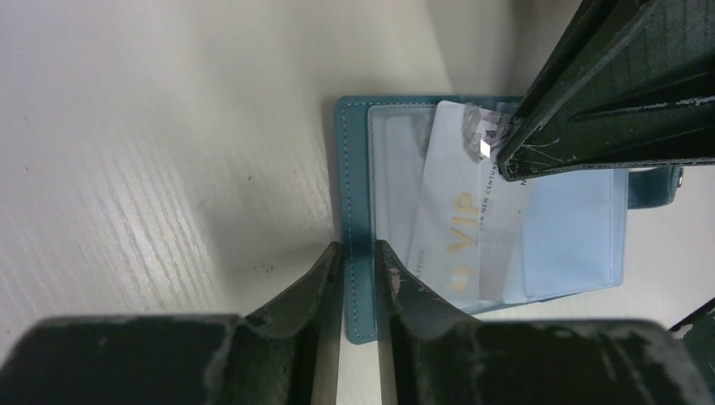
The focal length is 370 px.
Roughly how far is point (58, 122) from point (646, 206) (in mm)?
259

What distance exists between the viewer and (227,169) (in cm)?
13.5

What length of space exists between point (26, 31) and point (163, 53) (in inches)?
1.48

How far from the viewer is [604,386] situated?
0.030 metres

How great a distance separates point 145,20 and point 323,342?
12.2cm

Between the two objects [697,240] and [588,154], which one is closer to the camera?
[588,154]

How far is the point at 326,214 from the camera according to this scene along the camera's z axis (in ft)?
0.490

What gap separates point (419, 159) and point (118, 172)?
4.40 inches

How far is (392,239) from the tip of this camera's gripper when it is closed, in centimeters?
1.6

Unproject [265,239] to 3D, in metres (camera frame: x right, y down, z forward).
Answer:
(-0.038, 0.014, 0.142)

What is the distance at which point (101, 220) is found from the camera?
0.123 m

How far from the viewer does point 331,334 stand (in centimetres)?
8.1

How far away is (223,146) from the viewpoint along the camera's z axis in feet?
0.439

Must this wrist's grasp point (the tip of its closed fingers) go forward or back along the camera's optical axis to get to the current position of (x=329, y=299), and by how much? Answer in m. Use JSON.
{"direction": "back", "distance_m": 0.059}

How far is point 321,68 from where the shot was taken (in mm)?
143

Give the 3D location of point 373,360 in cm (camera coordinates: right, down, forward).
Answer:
(0.4, 7.0, 16.3)

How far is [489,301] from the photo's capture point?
17.2cm

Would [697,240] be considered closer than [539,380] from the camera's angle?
No

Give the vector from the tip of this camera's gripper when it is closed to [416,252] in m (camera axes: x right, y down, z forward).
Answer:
(0.025, 0.002, 0.008)

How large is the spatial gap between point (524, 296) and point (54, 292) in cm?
19.2

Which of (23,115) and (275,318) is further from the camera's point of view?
(23,115)

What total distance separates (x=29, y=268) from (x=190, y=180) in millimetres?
57

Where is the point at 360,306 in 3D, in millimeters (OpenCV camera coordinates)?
(-1, 43, 154)

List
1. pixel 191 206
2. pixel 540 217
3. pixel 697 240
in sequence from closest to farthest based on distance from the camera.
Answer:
pixel 191 206, pixel 540 217, pixel 697 240

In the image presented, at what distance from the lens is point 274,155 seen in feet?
0.460

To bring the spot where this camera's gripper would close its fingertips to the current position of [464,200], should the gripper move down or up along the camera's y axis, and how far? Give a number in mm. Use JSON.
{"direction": "up", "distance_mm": 20}

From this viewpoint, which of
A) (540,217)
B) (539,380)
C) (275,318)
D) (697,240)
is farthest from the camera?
(697,240)
